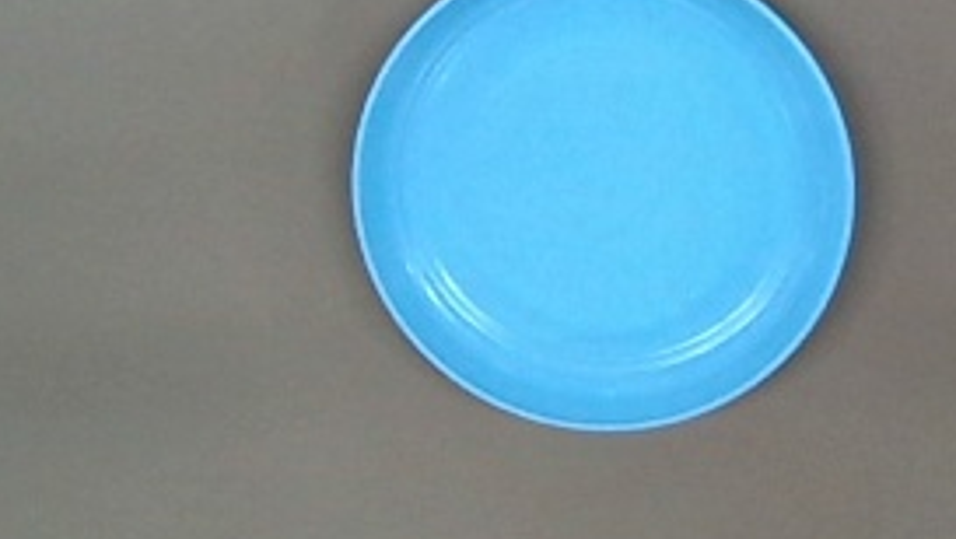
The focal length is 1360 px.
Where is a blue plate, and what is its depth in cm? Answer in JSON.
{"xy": [600, 145], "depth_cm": 55.2}
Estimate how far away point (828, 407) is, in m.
0.580
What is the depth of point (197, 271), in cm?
57.7
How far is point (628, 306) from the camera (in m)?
0.565
